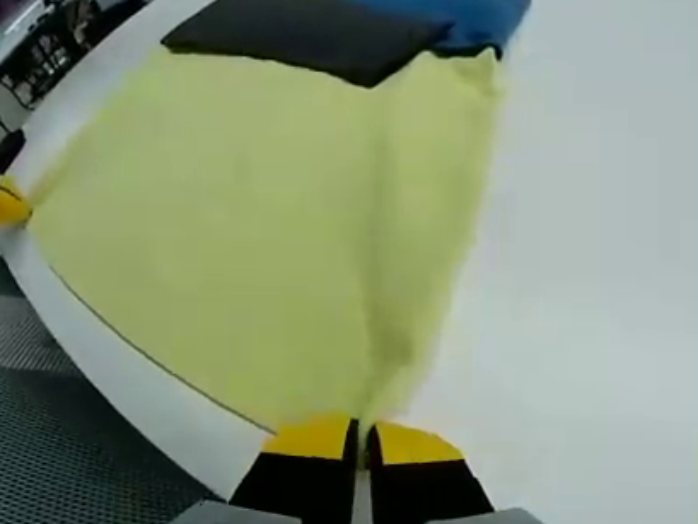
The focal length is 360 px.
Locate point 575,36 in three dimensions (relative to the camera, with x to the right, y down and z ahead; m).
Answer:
(0.186, -0.185, 0.209)

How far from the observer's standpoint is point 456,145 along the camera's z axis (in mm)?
171

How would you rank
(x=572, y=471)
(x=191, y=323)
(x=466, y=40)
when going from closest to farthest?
(x=572, y=471) < (x=191, y=323) < (x=466, y=40)

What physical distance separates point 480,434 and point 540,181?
117 mm

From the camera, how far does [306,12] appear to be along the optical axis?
0.891ft

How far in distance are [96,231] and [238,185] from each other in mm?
110

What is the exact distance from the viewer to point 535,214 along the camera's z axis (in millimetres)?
146

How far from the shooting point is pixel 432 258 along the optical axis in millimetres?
145

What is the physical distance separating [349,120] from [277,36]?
0.462 ft

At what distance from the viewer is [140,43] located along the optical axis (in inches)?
14.21

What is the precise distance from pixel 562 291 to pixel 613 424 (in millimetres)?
59

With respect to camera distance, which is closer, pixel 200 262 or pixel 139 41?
pixel 200 262

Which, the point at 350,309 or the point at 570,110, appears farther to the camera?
the point at 570,110

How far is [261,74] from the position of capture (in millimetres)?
236

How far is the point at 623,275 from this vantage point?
12.4 centimetres

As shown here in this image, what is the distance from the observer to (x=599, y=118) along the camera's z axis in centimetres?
16.5

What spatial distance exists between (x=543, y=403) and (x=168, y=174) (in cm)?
23.3

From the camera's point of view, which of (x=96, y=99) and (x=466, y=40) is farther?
(x=96, y=99)

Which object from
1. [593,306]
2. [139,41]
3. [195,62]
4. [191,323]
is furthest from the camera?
[139,41]

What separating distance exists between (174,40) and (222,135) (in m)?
0.21

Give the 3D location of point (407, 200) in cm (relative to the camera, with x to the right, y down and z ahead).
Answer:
(2.6, -2.8, 16.0)

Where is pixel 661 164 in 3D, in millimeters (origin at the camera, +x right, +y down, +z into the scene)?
(180, -55, 144)

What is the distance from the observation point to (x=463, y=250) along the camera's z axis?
0.474 ft
